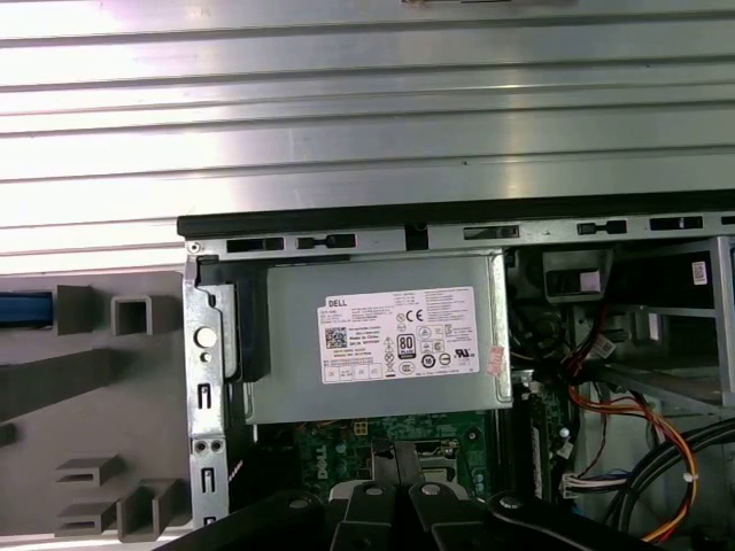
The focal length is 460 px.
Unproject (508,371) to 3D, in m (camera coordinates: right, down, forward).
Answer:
(0.069, 0.044, 0.223)

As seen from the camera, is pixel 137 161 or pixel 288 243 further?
pixel 137 161

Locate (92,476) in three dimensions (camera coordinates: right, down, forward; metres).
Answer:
(-0.214, 0.152, 0.349)

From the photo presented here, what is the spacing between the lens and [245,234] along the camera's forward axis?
21.3 cm

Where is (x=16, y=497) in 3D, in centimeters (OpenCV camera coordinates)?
(-28.4, 17.5, 36.3)

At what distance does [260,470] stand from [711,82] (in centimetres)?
48.0

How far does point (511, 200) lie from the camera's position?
218 millimetres

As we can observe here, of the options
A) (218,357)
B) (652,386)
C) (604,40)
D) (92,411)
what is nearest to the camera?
(218,357)

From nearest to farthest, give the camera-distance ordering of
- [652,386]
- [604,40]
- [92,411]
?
[652,386] → [92,411] → [604,40]

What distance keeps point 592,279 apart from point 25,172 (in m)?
0.44

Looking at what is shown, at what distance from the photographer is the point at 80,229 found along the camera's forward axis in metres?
0.38

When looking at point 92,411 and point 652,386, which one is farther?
point 92,411

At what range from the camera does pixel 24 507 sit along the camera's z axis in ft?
1.19

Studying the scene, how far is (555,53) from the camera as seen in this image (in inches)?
15.44

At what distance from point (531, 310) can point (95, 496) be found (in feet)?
1.27

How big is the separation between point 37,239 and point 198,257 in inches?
10.20

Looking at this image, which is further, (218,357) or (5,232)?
(5,232)

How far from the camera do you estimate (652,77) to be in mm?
393

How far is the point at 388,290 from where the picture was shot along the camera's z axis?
22.3 centimetres

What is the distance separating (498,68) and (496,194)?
11.1 centimetres

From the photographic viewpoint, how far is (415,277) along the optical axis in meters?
0.22

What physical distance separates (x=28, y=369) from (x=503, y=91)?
0.41 metres

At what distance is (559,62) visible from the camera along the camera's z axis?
0.39 metres
